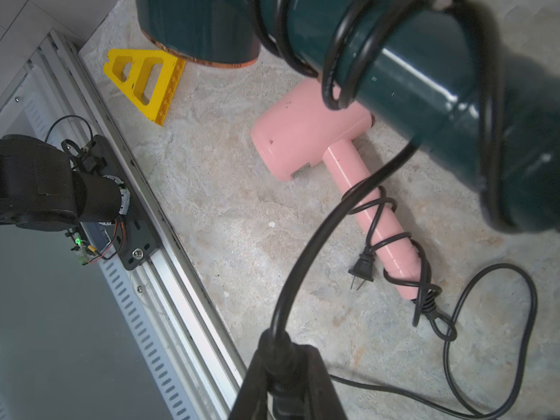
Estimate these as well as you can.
1. Let me know the depth of the spot at pixel (12, 267). A rough figure will do.
45 cm.
2. Which is the more distant of the spot at pixel (433, 256) and the spot at pixel (5, 101)?
The spot at pixel (5, 101).
3. Distance from the spot at pixel (433, 256) to the spot at pixel (5, 101)? A rough figure will do.
76 cm.
4. Please report the distance between the lens and the spot at pixel (185, 186). A rough figure will do.
35 cm.
